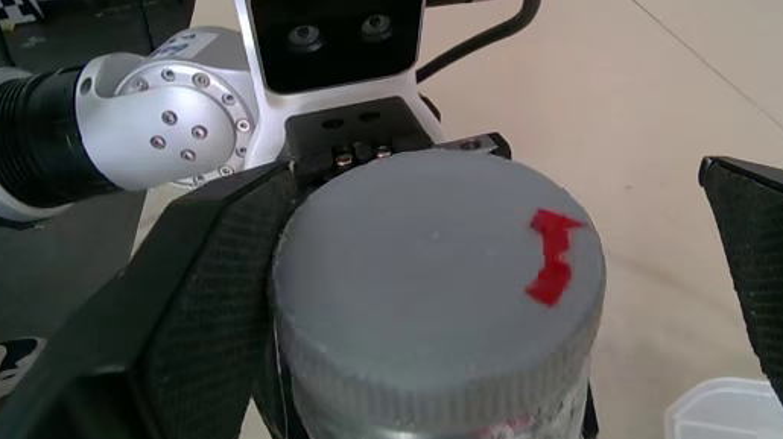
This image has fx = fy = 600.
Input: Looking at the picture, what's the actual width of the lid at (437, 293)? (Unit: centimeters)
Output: About 4 centimeters.
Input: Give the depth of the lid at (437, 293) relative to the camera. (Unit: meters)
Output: About 0.08 meters.
